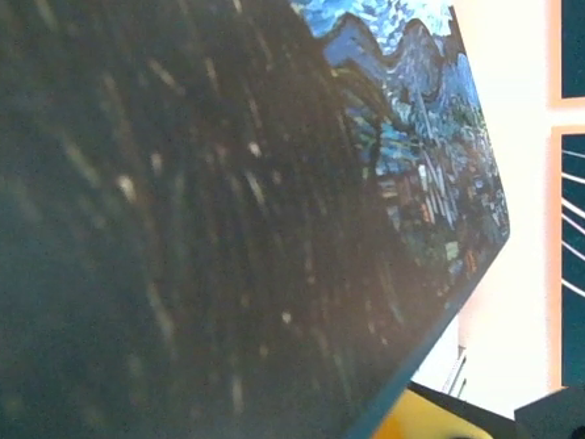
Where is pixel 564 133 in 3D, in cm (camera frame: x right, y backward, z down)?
(31.7, -62.4, -10.1)

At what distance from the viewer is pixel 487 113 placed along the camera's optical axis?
655mm

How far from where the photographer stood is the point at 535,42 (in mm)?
621

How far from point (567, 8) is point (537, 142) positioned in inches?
6.12

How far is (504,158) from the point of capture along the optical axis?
0.654 m

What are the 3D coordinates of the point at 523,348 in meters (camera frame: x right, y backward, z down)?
(0.288, -0.680, 0.161)

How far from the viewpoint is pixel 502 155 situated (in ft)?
2.145

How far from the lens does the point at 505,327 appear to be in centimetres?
68.4

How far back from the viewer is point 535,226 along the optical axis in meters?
0.651

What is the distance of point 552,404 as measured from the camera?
140 mm

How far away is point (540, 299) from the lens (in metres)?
0.662

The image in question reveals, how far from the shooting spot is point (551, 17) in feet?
2.002

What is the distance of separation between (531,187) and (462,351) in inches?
9.10

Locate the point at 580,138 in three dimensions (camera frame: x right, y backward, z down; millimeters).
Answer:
(332, -618, -94)

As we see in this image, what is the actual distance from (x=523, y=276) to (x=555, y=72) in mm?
247
